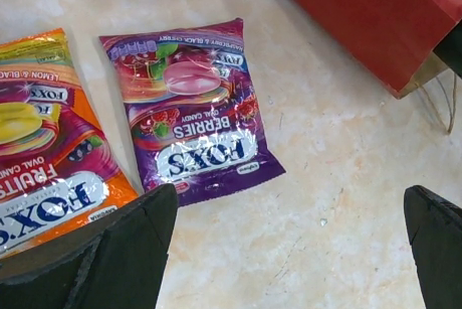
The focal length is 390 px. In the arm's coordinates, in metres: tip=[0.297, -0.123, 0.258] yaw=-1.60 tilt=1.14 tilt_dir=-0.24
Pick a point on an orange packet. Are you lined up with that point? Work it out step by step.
Orange packet: pixel (22, 155)
Going straight down, the gripper lands at: (185, 220)
Error right in the picture ≈ -0.130 m
Error up in the picture ≈ 0.043 m
Picture right, in the arm's axes = (cos(yaw), sin(yaw)) = (cos(-1.60), sin(-1.60)) = (-0.029, -1.000)
Picture up, in the arm's axes = (-sin(yaw), cos(yaw)) = (1.000, -0.029)
Move = error right × picture right + error up × picture up = -0.130 × (-0.029, -1.000) + 0.043 × (1.000, -0.029) = (0.047, 0.129) m
Target = tip + move = (0.297, -0.123) + (0.047, 0.129) = (0.344, 0.006) m
Length of the move = √(0.047² + 0.129²) = 0.137 m
Lined up (within 0.02 m)? 0.137 ≥ 0.02, so no
